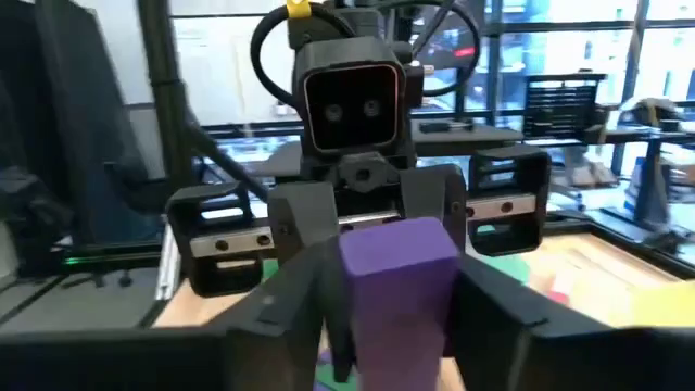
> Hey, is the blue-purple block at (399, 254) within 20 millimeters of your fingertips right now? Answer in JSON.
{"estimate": false}
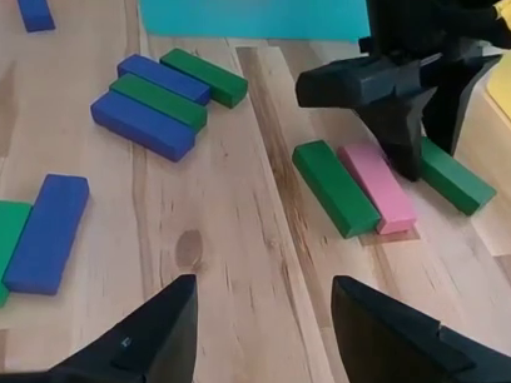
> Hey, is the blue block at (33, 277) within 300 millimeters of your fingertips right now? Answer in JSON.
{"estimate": true}
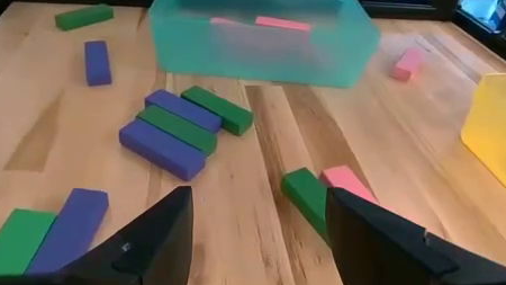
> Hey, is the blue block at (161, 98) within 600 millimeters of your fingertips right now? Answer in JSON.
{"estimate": true}
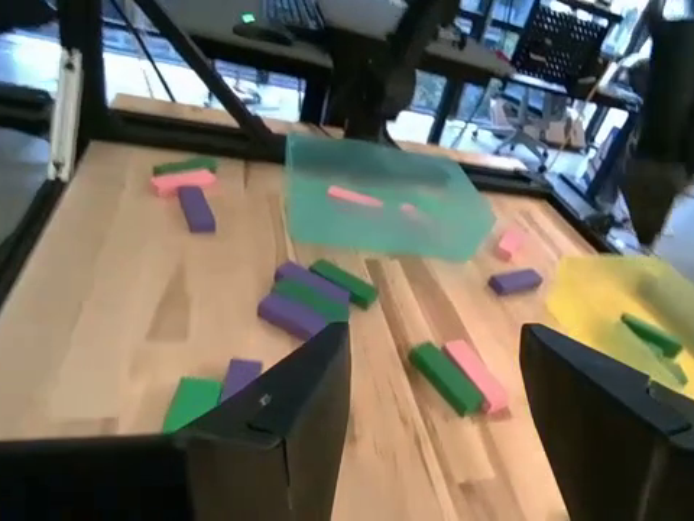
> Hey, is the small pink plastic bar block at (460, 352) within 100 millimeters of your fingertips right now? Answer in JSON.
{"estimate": false}
